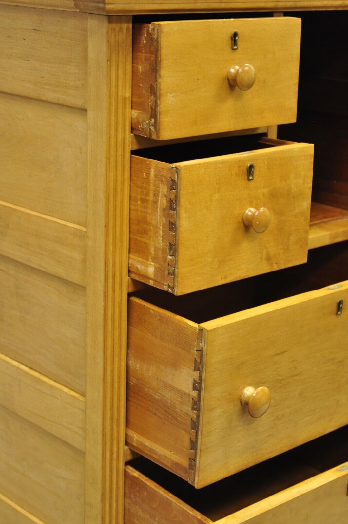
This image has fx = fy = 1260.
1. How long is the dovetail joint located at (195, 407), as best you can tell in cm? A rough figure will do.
20
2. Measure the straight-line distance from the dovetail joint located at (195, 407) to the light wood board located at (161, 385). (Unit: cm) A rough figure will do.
7
